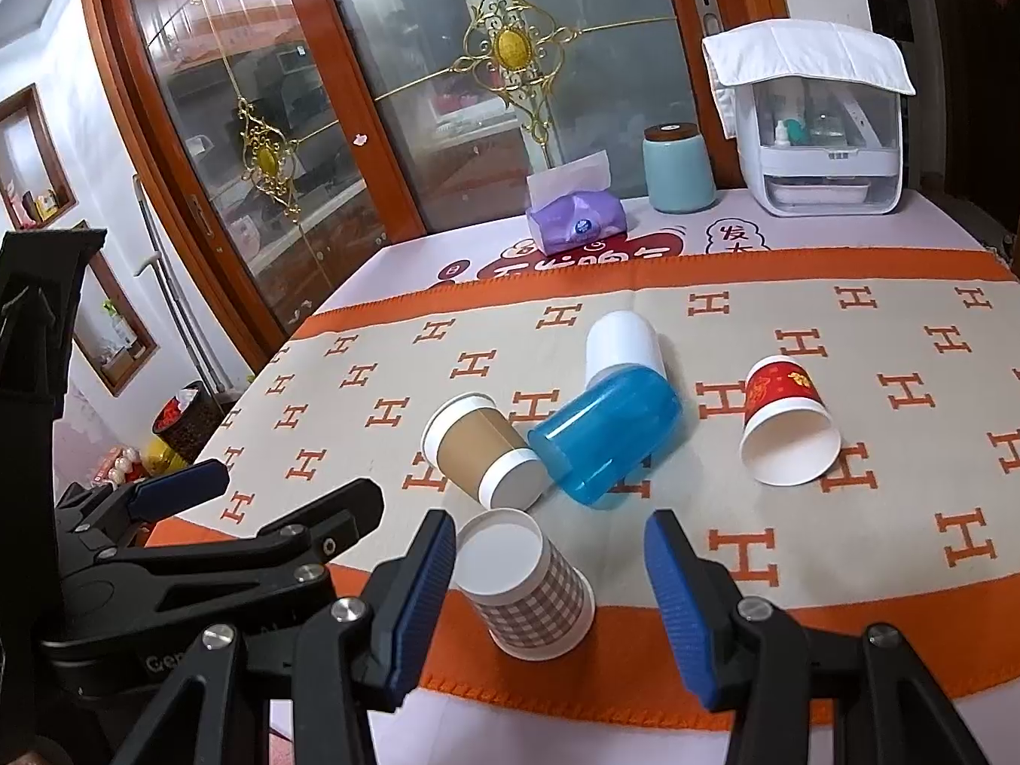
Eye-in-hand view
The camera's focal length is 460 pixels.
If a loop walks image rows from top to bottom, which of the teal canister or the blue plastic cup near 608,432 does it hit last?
The blue plastic cup.
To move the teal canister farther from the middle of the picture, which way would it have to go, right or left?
Right.
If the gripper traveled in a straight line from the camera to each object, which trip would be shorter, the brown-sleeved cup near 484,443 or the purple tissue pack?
The brown-sleeved cup.
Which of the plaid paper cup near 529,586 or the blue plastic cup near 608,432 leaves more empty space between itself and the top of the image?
The plaid paper cup.
